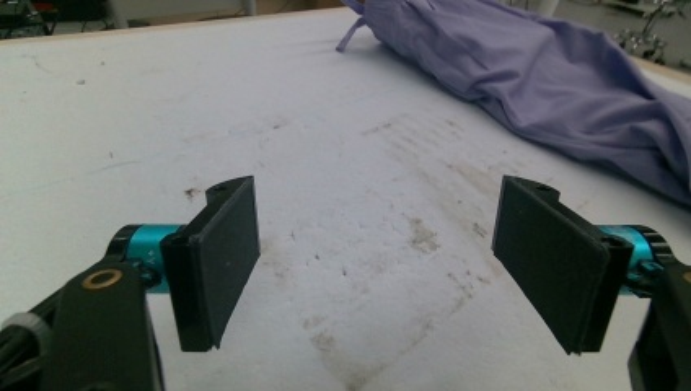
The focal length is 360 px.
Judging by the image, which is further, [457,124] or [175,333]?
[457,124]

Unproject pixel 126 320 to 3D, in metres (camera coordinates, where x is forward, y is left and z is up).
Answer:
(0.054, 0.034, -0.019)

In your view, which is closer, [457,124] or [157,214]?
[157,214]

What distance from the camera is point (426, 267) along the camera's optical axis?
15.7 cm

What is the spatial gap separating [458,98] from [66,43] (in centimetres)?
33.4

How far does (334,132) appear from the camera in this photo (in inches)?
9.15

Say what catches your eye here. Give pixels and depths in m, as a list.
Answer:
- white counter (326, 163): 0.206 m

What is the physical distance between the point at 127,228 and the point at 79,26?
9.065 ft

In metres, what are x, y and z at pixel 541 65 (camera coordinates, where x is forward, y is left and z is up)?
(0.324, -0.181, 0.119)

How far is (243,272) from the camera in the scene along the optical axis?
0.092m

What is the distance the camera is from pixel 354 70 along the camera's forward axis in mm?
311

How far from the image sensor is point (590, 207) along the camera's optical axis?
0.656 feet

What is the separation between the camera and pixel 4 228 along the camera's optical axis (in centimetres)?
15.1

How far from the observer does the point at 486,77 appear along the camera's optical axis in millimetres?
271

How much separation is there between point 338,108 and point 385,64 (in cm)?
10.1

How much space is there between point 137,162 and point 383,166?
0.137m

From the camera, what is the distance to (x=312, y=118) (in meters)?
0.244

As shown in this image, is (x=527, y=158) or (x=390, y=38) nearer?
(x=527, y=158)
